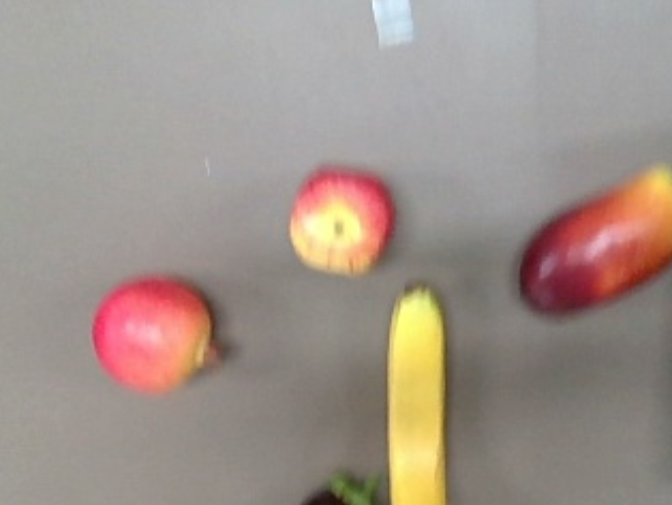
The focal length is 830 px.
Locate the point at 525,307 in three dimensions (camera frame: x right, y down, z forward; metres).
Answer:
(0.131, 0.038, 0.570)

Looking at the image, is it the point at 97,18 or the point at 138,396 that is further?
the point at 138,396

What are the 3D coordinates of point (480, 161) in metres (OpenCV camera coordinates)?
(0.097, -0.061, 0.554)

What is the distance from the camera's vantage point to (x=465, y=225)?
56.4 cm

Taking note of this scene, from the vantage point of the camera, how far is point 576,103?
538mm

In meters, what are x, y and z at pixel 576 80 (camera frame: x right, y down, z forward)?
(0.156, -0.112, 0.535)

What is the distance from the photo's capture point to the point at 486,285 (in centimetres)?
57.0

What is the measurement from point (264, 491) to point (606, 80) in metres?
0.382

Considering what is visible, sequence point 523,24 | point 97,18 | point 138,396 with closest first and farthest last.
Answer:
point 523,24 < point 97,18 < point 138,396

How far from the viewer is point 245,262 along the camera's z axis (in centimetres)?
58.9

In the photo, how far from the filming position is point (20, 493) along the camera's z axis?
65.1 cm

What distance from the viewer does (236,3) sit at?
55.3 cm

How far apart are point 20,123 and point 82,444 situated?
0.795 feet

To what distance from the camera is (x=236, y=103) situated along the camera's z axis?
56.7 cm

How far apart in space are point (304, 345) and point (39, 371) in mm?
203

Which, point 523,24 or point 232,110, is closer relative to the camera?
point 523,24

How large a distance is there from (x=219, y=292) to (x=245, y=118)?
124mm

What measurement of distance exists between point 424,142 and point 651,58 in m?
0.154

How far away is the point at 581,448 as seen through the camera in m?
0.585

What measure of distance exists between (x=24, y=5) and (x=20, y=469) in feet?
1.134

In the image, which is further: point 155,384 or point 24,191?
point 24,191

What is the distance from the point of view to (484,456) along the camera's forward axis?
0.596m

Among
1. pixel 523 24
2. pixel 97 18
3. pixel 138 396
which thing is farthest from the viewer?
pixel 138 396
